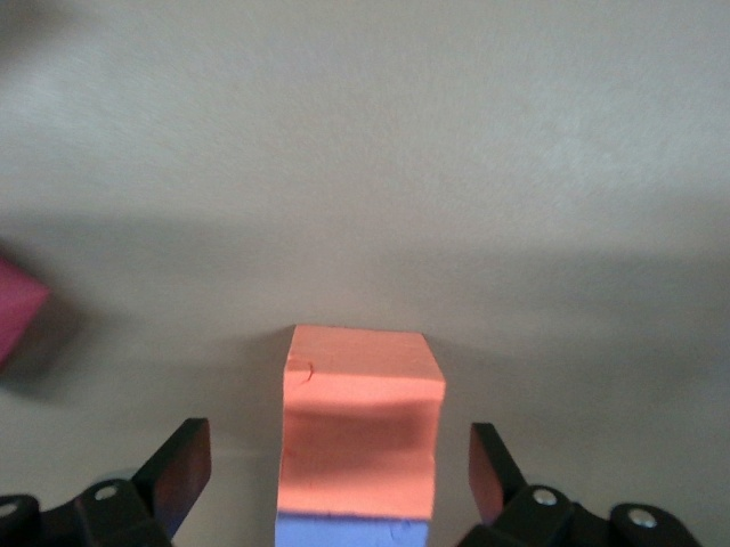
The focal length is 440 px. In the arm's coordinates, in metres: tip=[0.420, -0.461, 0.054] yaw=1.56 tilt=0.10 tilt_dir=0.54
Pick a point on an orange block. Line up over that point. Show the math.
Orange block: at (359, 415)
Where the gripper would land: (340, 441)
Error right in the image ≈ 0.007 m
Error up in the image ≈ 0.011 m
Image right, in the arm's axes = (cos(yaw), sin(yaw)) = (cos(1.56), sin(1.56)) = (0.011, 1.000)
Image up, in the arm's axes = (-sin(yaw), cos(yaw)) = (-1.000, 0.011)
Move = error right × image right + error up × image up = 0.007 × (0.011, 1.000) + 0.011 × (-1.000, 0.011) = (-0.011, 0.007) m
Goal = tip + move = (0.420, -0.461) + (-0.011, 0.007) = (0.409, -0.454) m
Length of the move = √((-0.011)² + 0.007²) = 0.013 m
Lined up before the move (within 0.02 m)? 0.013 < 0.02, so yes
